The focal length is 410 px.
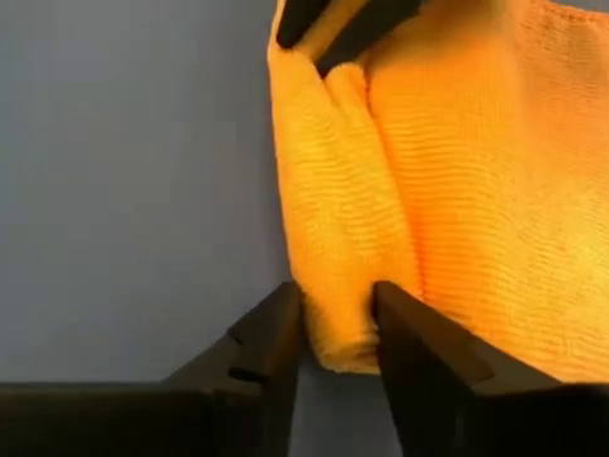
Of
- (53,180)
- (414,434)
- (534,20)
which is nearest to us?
(414,434)

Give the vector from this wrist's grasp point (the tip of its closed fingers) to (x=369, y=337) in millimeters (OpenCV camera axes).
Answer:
(6, 5, -19)

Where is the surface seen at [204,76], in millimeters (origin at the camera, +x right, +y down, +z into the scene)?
(-29, -43, 117)

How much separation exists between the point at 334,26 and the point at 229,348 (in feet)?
0.300

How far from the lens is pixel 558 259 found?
0.113 m

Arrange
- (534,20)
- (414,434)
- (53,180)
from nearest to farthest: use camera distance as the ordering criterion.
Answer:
(414,434)
(53,180)
(534,20)

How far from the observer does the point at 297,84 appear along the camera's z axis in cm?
11.1

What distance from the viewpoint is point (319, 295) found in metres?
0.094

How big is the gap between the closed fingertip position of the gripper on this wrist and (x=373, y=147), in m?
0.042

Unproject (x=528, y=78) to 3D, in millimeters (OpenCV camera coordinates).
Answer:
(70, -47, 130)

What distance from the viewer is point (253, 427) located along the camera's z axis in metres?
0.050

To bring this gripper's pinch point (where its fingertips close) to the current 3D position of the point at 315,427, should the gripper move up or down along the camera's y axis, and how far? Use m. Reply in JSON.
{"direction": "down", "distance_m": 0.032}

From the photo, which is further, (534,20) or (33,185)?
(534,20)

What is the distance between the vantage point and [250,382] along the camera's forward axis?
0.058 m

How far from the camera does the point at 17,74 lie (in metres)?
0.107

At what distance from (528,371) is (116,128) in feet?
0.349

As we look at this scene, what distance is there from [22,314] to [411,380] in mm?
86

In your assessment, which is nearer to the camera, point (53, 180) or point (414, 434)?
point (414, 434)

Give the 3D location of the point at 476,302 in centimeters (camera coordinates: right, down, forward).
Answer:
(4.2, 1.8, 10.1)

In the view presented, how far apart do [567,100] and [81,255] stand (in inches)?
5.93

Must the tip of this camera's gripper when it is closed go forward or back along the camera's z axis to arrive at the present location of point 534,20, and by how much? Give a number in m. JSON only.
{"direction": "forward", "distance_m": 0.027}

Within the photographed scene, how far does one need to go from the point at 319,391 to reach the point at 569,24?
14.3 centimetres

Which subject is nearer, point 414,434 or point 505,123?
point 414,434

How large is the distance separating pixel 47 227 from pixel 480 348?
0.098 meters

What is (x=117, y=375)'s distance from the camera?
0.091 metres

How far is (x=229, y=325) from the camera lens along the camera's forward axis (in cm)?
10.0

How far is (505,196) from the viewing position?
4.39 inches
